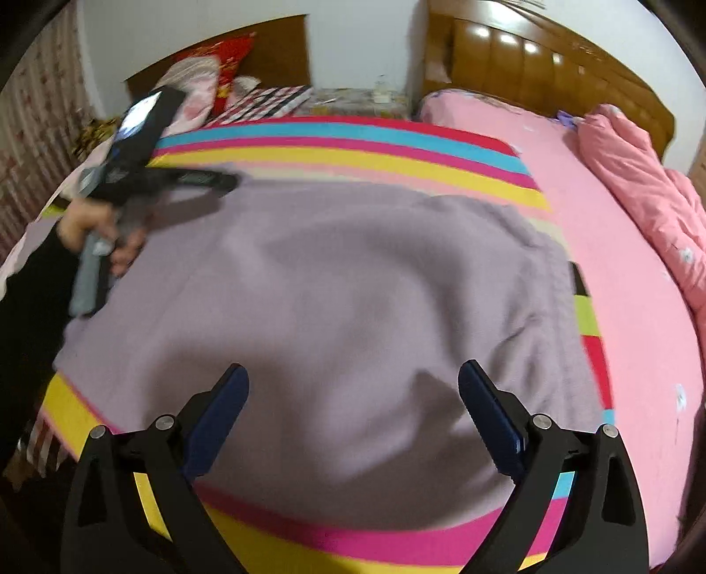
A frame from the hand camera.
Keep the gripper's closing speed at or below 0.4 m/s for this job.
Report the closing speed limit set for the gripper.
The gripper's closing speed limit is 0.4 m/s.
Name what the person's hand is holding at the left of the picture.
a dark hand-held gripper device
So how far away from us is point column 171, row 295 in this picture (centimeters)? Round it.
18
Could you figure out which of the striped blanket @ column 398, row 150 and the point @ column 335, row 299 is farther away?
striped blanket
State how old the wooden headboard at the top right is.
The photo can't show how old the headboard is.
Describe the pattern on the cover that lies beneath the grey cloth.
It has bold stripes in several bright colours, including yellow, magenta and blue.
